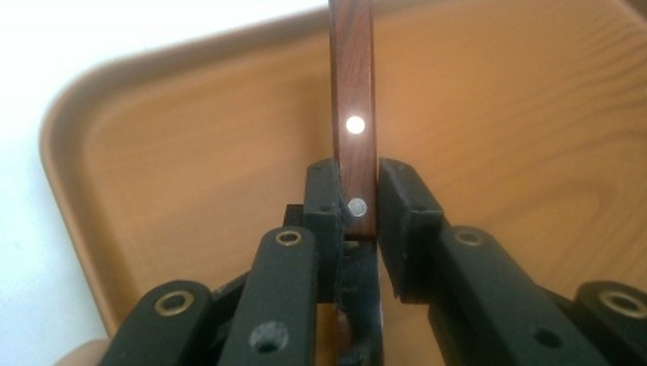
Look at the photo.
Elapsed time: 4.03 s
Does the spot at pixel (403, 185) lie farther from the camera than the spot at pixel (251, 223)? No
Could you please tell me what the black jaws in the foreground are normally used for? Gripping and holding objects
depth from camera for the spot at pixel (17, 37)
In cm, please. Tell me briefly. 13.6 centimeters, roughly.
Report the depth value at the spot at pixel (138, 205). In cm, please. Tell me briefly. The depth is 11.8 centimeters.
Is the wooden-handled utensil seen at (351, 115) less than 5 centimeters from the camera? No
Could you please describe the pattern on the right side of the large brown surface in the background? It has a wavy wood-grain pattern.
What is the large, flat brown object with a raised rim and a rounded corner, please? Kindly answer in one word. Tray
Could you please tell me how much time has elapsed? 4.03 s
